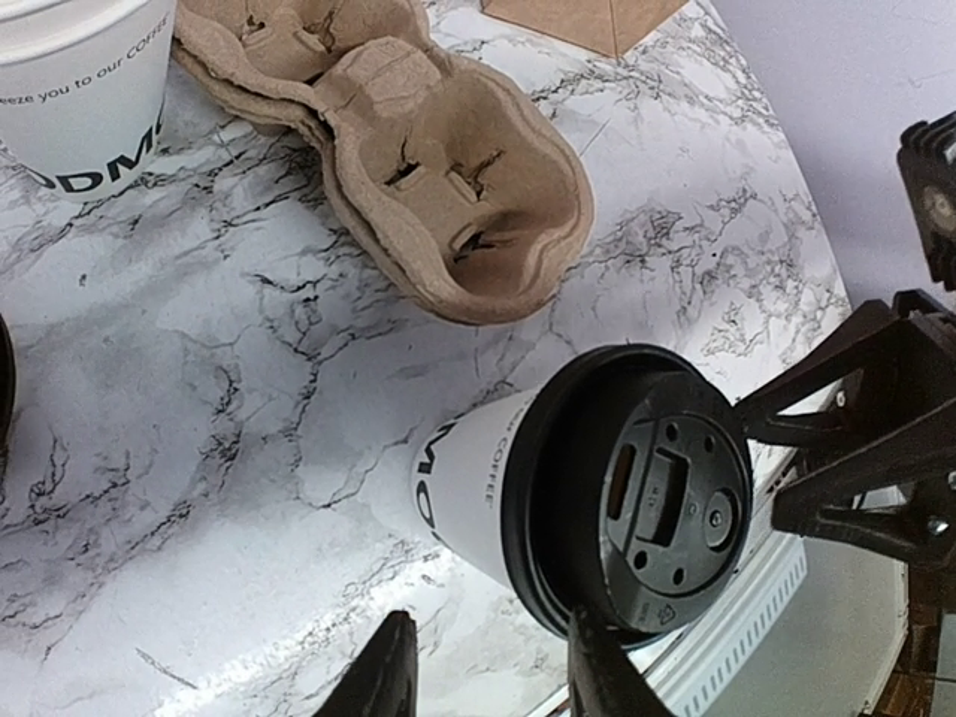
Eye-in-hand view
Is the gripper currently to the right of the lidless white cup at (105, 115), so that it must move left? Write 1 for yes and 0 for no. -> 1
Determine if the end effector, advanced 3 centimetres along its pointing direction, would still be short of the lidless white cup at (105, 115). Write 1 for yes and 0 for no. -> 1
need the TCP aimed at the lidless white cup at (105, 115), camera frame up or down? -> up
